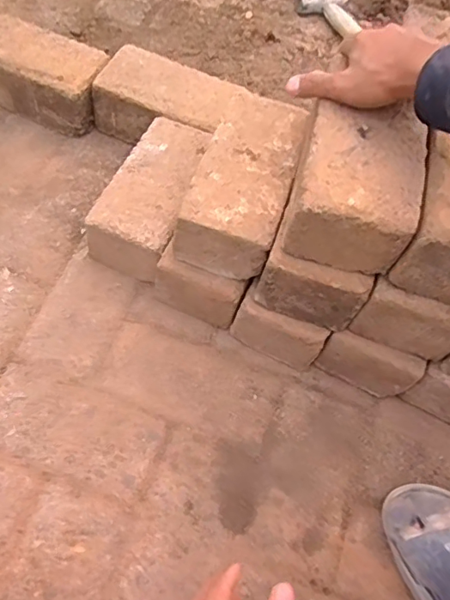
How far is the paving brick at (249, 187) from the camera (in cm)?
56.7
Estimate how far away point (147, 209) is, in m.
0.615
